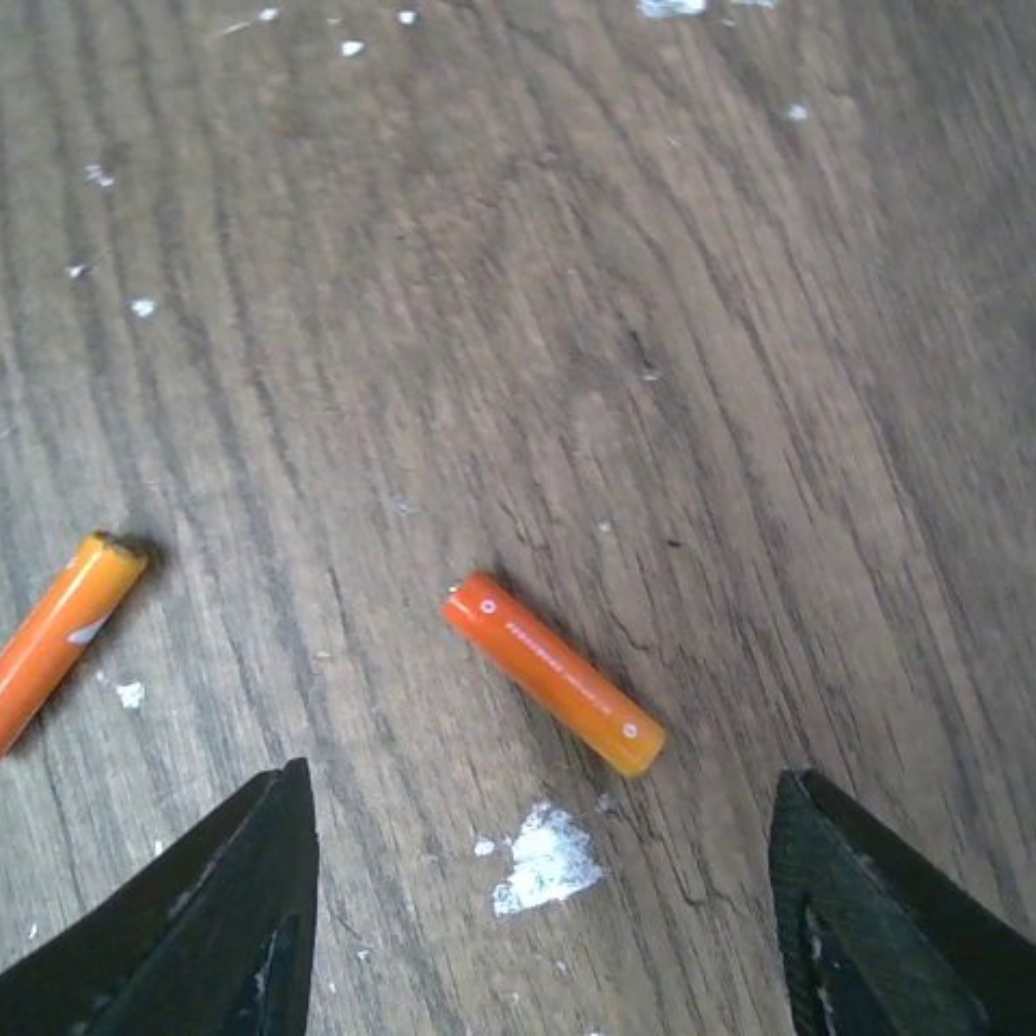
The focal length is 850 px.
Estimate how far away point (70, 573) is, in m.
0.14
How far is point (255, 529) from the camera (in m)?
0.15
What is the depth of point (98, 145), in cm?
15.3
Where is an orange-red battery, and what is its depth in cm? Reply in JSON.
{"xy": [488, 616], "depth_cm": 14.0}
